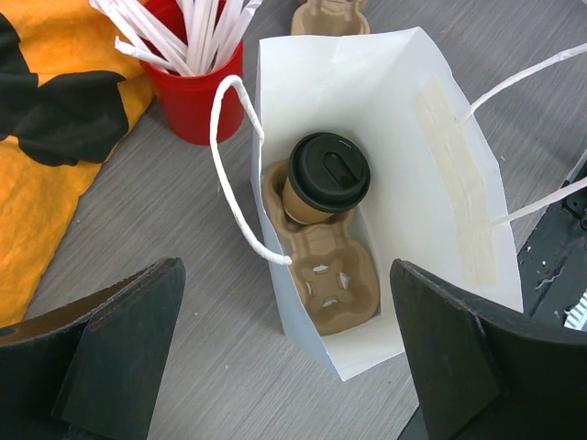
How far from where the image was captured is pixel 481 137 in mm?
233

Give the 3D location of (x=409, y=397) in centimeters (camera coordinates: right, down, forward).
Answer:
(14.5, 22.1, 44.9)

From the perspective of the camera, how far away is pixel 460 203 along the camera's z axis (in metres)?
0.264

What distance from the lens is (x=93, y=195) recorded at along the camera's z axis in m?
0.452

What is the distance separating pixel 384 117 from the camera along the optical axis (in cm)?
31.8

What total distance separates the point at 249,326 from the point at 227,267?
0.258ft

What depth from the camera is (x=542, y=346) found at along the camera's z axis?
6.1cm

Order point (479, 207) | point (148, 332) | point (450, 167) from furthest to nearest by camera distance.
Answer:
point (450, 167) > point (479, 207) > point (148, 332)

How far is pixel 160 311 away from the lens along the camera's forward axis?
0.123m

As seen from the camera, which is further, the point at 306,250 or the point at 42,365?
the point at 306,250

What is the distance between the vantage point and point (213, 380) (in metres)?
0.426

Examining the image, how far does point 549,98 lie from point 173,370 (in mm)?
683

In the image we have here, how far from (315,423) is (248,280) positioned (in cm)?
18.9

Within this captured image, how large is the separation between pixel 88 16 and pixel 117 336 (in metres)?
0.365

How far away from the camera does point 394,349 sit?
222 mm

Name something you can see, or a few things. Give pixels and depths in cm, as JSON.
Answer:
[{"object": "cardboard carrier", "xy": [323, 269], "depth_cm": 46.0}, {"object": "white paper bag", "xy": [385, 102], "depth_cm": 30.4}, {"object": "takeout coffee", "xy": [329, 170], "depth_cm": 36.1}]

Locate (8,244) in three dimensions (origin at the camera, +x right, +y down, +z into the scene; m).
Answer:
(-0.282, 0.022, 0.351)

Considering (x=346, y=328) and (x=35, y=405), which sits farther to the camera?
(x=346, y=328)
